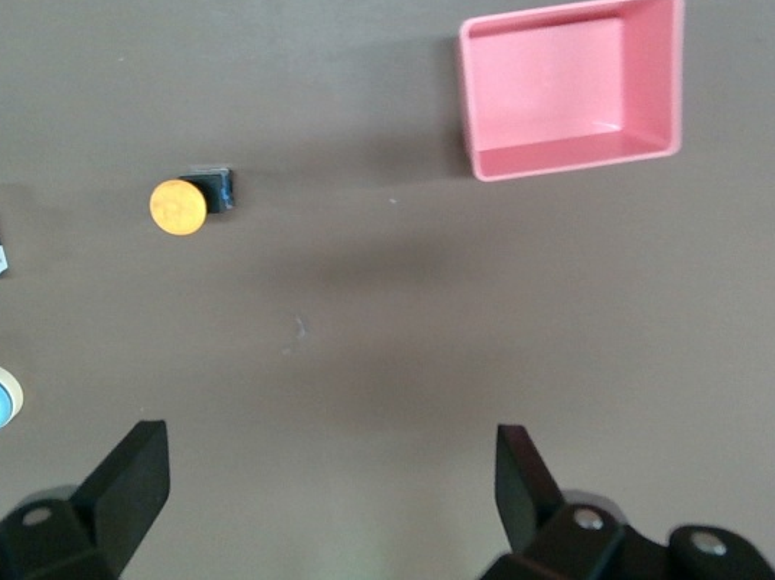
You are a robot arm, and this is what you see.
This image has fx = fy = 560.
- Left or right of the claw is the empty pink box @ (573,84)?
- My answer: right.
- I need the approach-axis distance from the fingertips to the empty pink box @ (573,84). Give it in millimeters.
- Approx. 294 mm.
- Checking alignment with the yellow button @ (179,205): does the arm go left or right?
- Should be left.
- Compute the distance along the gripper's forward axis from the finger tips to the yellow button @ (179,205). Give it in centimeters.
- The yellow button @ (179,205): 22.5 cm.
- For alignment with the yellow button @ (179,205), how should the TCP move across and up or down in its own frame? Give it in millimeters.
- Shift 120 mm left and 55 mm up.
